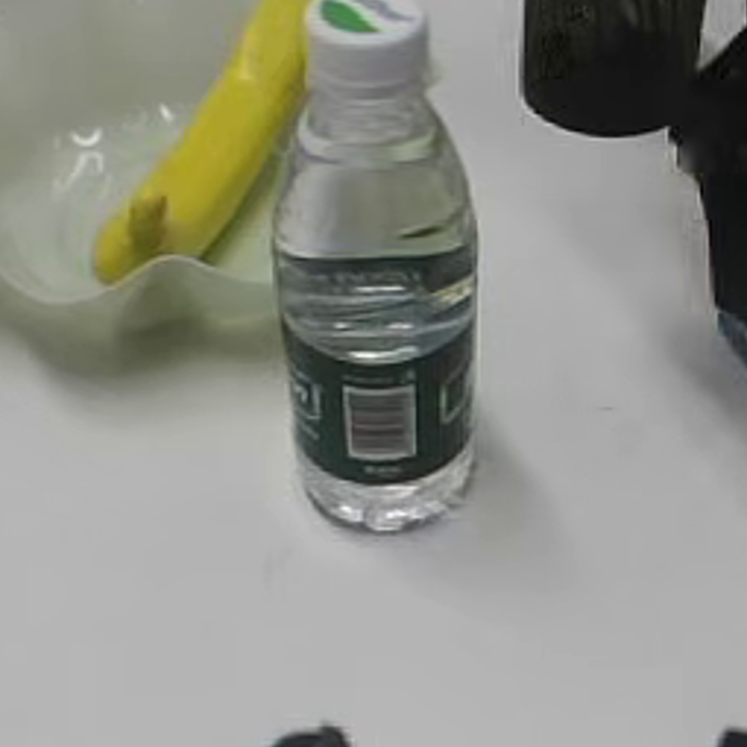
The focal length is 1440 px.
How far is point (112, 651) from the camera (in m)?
0.43
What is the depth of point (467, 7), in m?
0.69
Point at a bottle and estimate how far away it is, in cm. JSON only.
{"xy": [373, 224], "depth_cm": 37.8}
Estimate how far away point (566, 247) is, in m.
0.56
